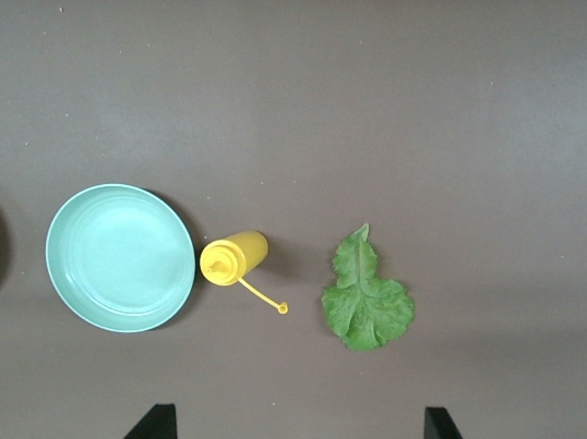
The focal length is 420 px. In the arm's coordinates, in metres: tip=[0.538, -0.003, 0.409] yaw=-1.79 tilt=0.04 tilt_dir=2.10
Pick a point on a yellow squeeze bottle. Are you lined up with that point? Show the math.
Yellow squeeze bottle: pixel (231, 256)
Spot straight below the gripper: (330, 263)
Gap right in the image ~ -0.094 m
Gap up in the image ~ 0.030 m
Image right, in the arm's axes = (cos(yaw), sin(yaw)) = (cos(-1.79), sin(-1.79)) = (-0.217, -0.976)
Image up, in the arm's axes = (-sin(yaw), cos(yaw)) = (0.976, -0.217)
Move = gap right * image right + gap up * image up = -0.094 * (-0.217, -0.976) + 0.030 * (0.976, -0.217) = (0.050, 0.085) m
New position = tip + move = (0.538, -0.003) + (0.050, 0.085) = (0.588, 0.082) m
Distance to move = sqrt(0.050**2 + 0.085**2) = 0.099 m
Lined up (within 0.02 m)? 0.099 >= 0.02, so no
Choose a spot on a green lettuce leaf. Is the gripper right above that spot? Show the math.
Green lettuce leaf: pixel (369, 309)
Spot straight below the gripper: (330, 263)
Gap right in the image ~ 0.051 m
Gap up in the image ~ -0.061 m
Image right, in the arm's axes = (cos(yaw), sin(yaw)) = (cos(-1.79), sin(-1.79)) = (-0.217, -0.976)
Image up, in the arm's axes = (-sin(yaw), cos(yaw)) = (0.976, -0.217)
Move = gap right * image right + gap up * image up = 0.051 * (-0.217, -0.976) + (-0.061) * (0.976, -0.217) = (-0.071, -0.037) m
New position = tip + move = (0.538, -0.003) + (-0.071, -0.037) = (0.467, -0.040) m
Distance to move = sqrt((-0.071)**2 + (-0.037)**2) = 0.080 m
Lined up (within 0.02 m)? 0.080 >= 0.02, so no
